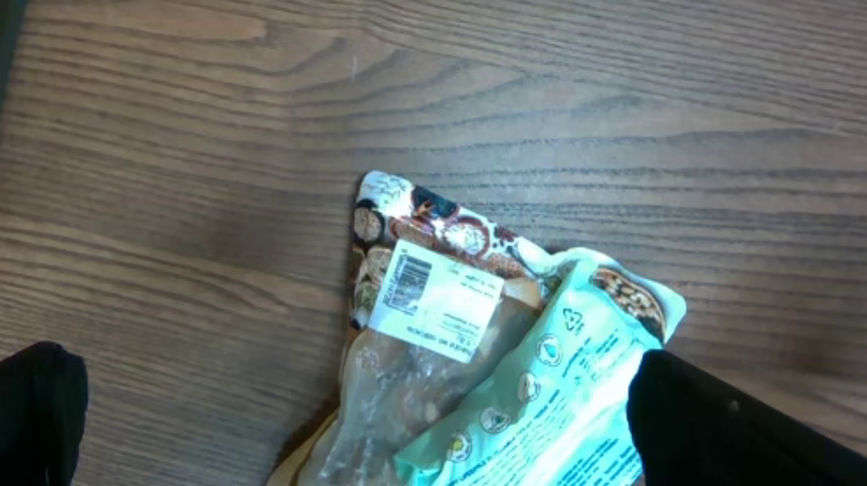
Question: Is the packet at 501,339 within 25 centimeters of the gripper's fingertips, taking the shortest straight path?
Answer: Yep

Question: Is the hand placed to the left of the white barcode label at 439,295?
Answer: Yep

